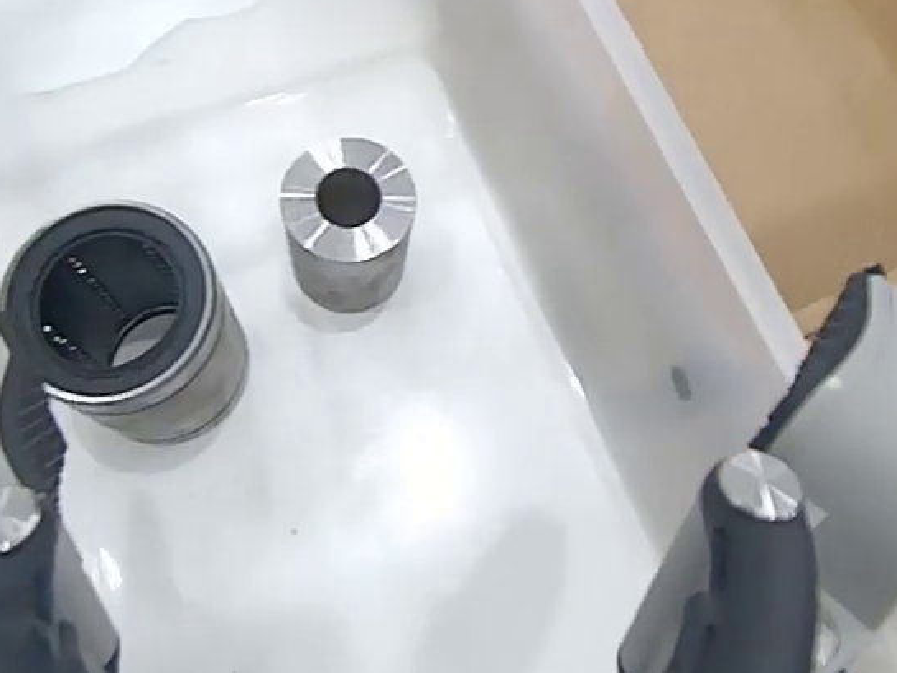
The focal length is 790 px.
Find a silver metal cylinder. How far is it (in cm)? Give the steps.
Pixel: (348, 199)
Endpoints: (283, 225), (412, 225)
Size in pixels = 412 - 283 = 129 px
Real size ~ 3.5 cm
Depth = focal length * real size / size in pixels = 790 * 3.5 / 129 = 21.4 cm
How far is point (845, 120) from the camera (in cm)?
28.9
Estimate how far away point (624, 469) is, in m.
0.243
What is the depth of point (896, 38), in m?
0.302
